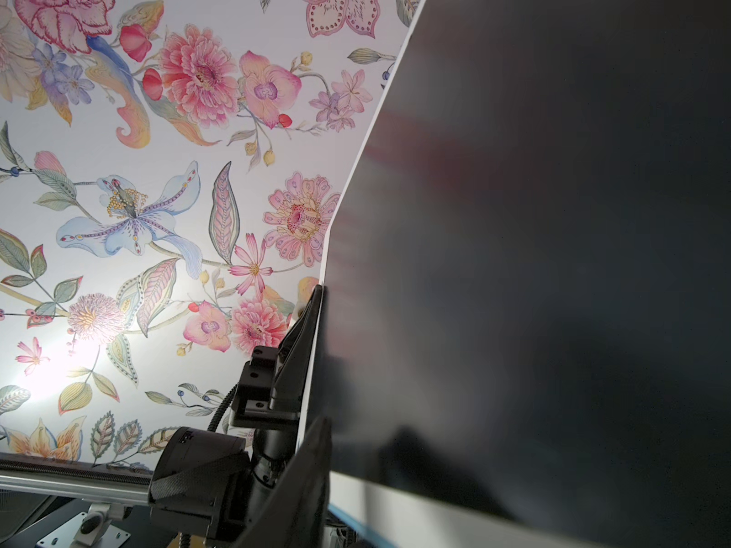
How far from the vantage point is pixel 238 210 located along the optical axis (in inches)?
21.05

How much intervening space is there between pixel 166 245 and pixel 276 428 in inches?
17.88

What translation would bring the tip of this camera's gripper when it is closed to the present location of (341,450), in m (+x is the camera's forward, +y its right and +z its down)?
(0.036, -0.014, 0.022)

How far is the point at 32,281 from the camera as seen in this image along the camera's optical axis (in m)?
0.561

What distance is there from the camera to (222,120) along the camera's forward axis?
49.6 cm

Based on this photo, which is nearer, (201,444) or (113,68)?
(201,444)

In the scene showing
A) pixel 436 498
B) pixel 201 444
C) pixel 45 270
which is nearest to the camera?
pixel 436 498

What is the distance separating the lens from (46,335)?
589mm

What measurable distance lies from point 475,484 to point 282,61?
0.561 m

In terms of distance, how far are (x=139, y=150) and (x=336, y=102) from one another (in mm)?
330

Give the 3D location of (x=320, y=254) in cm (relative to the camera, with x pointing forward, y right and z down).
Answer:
(55.6, -8.0, -3.5)

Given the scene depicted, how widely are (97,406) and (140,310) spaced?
0.717 feet

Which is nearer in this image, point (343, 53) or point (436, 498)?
point (436, 498)

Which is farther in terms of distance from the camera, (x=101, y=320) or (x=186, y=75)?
(x=101, y=320)

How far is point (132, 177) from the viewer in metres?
0.518

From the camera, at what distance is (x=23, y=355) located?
23.56 inches

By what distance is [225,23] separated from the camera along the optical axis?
0.460 meters

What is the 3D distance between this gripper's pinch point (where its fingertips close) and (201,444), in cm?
24.0

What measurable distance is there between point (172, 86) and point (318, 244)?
1.050 feet

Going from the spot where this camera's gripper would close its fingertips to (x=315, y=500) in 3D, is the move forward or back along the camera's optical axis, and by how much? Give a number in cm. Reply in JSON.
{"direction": "back", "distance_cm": 2.5}

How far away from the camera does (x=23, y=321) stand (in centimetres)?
58.1

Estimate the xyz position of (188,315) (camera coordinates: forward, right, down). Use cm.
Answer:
(58.4, -32.8, 7.1)

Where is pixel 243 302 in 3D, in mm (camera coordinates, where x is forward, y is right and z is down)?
(579, -226, 48)

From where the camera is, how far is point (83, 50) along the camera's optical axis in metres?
0.468

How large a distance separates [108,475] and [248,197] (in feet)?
1.972

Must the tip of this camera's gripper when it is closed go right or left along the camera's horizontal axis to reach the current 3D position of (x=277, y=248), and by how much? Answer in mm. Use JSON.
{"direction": "left", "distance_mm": 161}

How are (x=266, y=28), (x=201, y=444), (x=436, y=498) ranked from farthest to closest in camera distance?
(x=266, y=28)
(x=201, y=444)
(x=436, y=498)
